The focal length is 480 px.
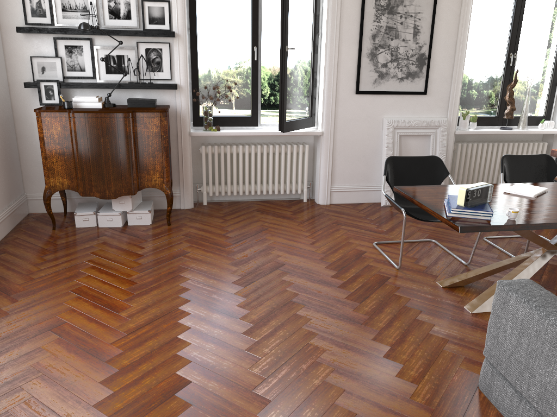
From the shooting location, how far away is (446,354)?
2.94m

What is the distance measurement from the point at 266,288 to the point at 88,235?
82.5 inches

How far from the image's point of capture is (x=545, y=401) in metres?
2.13

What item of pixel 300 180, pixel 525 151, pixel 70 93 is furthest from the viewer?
pixel 525 151

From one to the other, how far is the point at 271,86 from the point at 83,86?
4340 mm

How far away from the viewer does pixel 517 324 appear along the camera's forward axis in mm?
2305

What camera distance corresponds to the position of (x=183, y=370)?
274 centimetres

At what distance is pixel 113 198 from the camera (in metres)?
4.85

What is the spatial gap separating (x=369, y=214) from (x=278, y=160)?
127cm

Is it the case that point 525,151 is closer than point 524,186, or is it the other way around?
point 524,186

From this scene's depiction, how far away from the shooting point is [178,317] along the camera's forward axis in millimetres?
3294

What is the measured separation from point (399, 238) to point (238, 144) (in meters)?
2.24

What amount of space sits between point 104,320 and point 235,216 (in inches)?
95.9

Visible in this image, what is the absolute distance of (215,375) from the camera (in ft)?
8.86

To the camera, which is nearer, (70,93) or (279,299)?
(279,299)

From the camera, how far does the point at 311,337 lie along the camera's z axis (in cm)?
309

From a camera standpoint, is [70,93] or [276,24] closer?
[70,93]

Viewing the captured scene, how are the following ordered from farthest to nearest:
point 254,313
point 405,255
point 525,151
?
point 525,151
point 405,255
point 254,313

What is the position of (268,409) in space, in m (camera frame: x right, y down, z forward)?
(-0.05, 0.97, 2.44)

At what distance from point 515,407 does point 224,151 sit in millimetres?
4242

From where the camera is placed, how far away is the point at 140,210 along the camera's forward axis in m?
5.06

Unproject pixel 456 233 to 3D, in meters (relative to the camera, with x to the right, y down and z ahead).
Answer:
(1.87, 0.15, 5.07)

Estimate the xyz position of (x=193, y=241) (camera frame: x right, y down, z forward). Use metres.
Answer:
(-0.83, 0.22, 4.68)
